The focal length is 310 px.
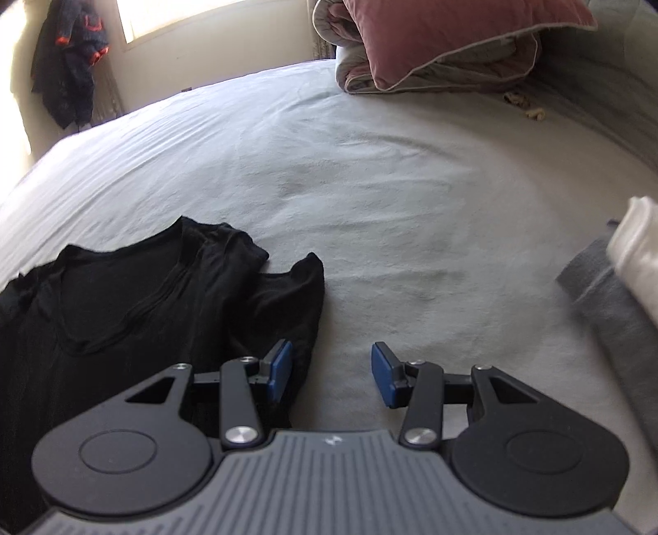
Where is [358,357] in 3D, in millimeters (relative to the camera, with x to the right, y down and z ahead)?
(15, 48, 168)

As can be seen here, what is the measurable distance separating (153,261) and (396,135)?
1.057 feet

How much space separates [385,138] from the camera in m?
0.36

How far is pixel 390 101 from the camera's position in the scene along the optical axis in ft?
1.60

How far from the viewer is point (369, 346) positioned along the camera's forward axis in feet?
0.56

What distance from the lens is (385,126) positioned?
0.39 metres

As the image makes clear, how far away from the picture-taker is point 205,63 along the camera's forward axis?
166.6 cm

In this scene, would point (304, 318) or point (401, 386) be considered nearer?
point (401, 386)

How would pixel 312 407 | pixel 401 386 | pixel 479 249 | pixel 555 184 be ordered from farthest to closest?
pixel 555 184, pixel 479 249, pixel 312 407, pixel 401 386

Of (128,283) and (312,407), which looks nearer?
(312,407)

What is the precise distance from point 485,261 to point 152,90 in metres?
2.53

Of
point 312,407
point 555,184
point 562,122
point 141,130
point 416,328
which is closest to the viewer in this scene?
point 312,407

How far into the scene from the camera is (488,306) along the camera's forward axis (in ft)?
0.59

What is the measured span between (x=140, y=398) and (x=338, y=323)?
13.2 cm

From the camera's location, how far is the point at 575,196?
0.783ft

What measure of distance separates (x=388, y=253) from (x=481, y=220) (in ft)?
0.30

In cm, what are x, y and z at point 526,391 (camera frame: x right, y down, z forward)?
(5.3, 3.2, 6.6)

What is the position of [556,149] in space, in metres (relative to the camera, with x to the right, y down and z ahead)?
(0.309, -0.170, 0.309)

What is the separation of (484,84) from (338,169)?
0.46 metres

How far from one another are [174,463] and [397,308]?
0.16 m

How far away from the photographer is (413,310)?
0.18 metres

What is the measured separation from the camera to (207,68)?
1699mm

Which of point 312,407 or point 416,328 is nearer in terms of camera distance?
point 312,407
